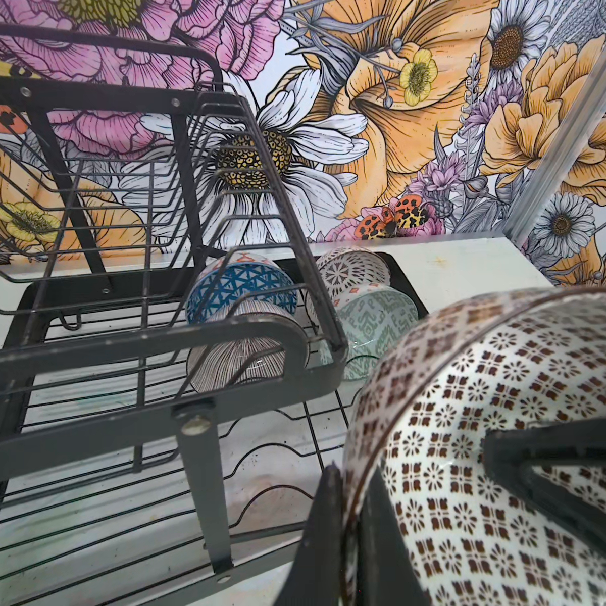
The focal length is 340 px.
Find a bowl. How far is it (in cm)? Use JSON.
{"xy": [250, 274], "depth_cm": 34.1}
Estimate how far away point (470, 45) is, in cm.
47.6
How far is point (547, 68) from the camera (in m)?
0.54
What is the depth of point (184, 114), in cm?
28.3
